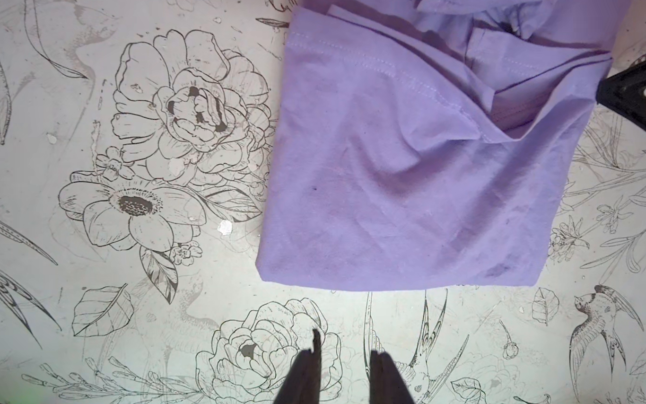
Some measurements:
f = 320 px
[INFO] the spot at pixel 267,54 depth estimate: 9 inches.
[INFO] more distant: the spot at pixel 112,236 or the spot at pixel 140,31: The spot at pixel 112,236.
[INFO] the spot at pixel 375,169 to the spot at pixel 510,25 dist: 6 inches.
